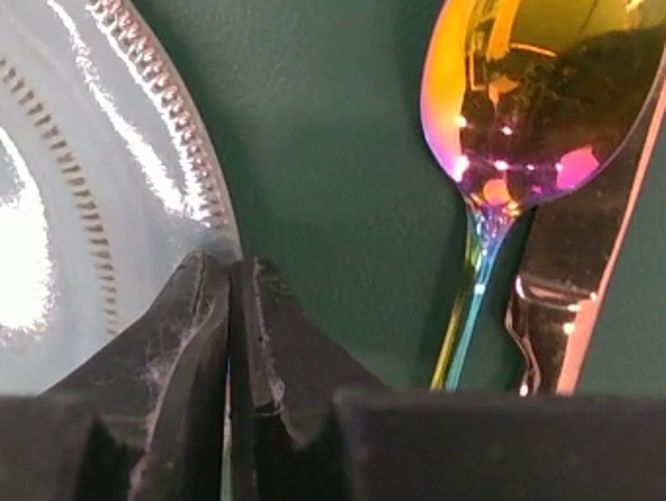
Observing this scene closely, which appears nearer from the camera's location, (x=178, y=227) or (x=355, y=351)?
(x=178, y=227)

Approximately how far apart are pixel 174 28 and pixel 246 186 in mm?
37

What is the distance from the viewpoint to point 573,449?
0.034m

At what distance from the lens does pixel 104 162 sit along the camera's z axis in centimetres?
15.0

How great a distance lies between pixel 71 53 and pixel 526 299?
11.2cm

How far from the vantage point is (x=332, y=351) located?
9.6 centimetres

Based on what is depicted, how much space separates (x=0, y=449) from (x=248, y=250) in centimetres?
14.1

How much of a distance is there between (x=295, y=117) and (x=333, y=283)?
39 millimetres

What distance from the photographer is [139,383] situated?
83 mm

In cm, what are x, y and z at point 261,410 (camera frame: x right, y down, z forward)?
(-0.7, 1.6, 7.9)

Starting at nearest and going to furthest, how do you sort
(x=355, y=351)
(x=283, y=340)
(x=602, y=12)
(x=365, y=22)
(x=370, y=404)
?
(x=370, y=404) < (x=283, y=340) < (x=602, y=12) < (x=365, y=22) < (x=355, y=351)

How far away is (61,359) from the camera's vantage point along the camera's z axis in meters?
0.166

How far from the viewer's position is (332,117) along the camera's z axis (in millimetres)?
164

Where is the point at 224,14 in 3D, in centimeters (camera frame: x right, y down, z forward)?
(-2.2, -4.9, 15.5)

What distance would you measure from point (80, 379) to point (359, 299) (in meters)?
0.100

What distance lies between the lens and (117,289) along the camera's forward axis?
0.160 m

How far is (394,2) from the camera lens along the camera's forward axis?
0.517 ft

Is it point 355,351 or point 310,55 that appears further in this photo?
point 355,351

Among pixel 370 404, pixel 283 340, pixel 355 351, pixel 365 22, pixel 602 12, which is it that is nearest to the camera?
pixel 370 404

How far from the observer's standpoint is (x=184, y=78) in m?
0.158

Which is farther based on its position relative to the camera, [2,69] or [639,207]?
[639,207]

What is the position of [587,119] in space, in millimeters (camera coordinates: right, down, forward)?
(47, -25, 147)
